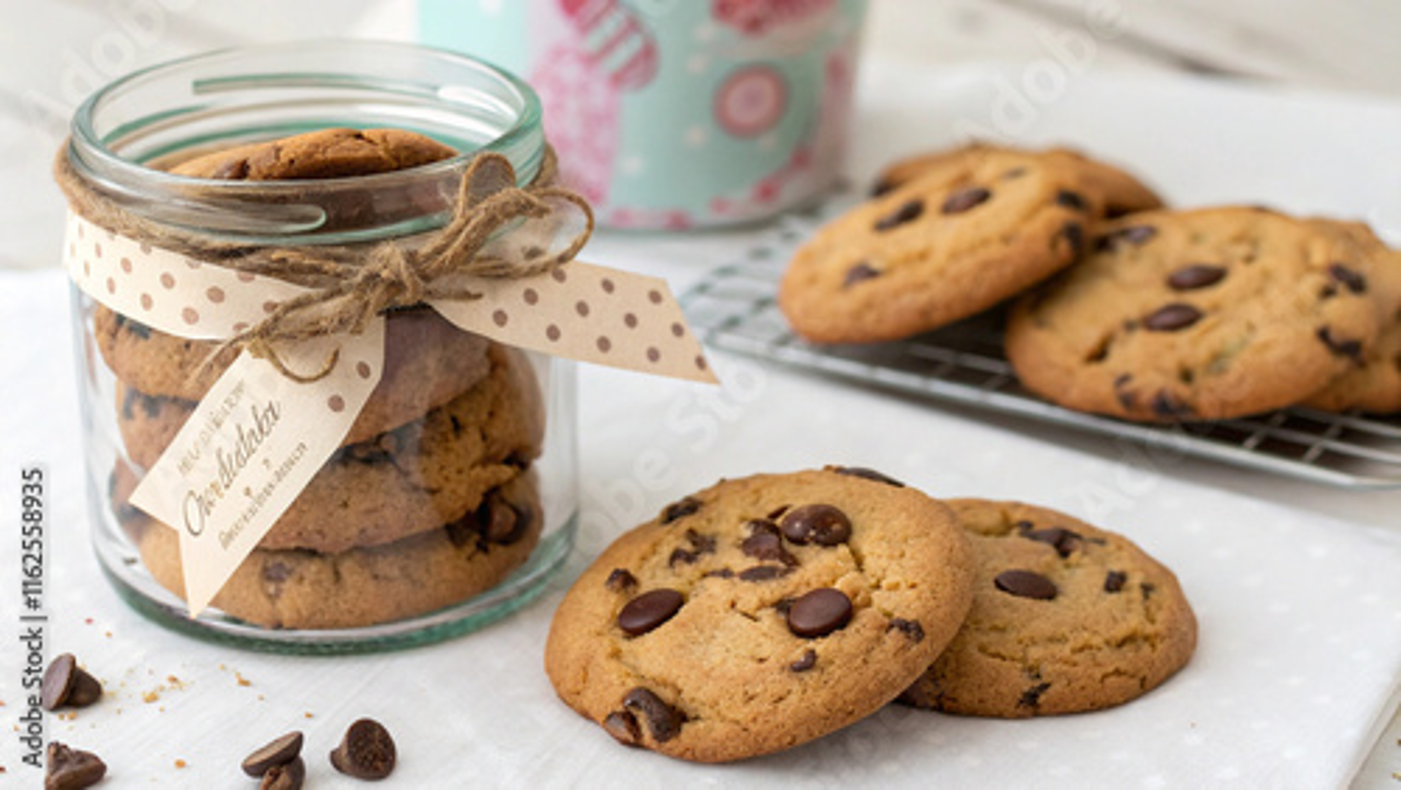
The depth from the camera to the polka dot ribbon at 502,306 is 41.9 cm.
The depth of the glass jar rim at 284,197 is 39.8 cm.
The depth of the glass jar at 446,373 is 42.1 cm.
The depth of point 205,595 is 41.8 cm.
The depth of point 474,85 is 45.6 cm.
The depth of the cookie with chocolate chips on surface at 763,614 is 40.6 cm.
